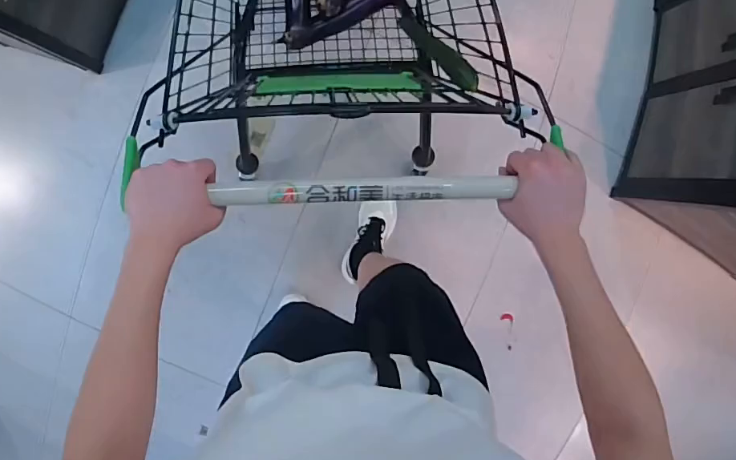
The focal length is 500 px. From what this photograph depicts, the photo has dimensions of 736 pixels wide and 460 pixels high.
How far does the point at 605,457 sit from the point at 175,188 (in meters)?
0.501

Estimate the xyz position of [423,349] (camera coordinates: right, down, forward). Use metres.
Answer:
(0.073, 0.148, 0.606)

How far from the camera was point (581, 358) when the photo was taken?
45.0 cm

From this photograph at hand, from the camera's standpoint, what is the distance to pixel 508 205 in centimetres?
56.2

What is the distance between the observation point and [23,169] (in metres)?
1.211

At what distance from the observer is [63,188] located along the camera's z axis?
1.247 meters

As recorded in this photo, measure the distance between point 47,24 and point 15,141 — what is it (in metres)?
0.470

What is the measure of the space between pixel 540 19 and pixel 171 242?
1.406 m

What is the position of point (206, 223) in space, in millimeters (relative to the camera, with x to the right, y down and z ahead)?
(-171, -7, 509)

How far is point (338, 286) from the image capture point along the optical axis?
1407 millimetres

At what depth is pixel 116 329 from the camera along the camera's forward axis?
1.330 ft

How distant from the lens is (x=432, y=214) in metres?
1.443

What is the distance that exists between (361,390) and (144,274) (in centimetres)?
24.0

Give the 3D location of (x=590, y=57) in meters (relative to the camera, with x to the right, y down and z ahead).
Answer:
(0.740, -0.553, 1.420)

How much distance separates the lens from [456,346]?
650mm

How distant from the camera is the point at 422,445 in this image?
14.02 inches
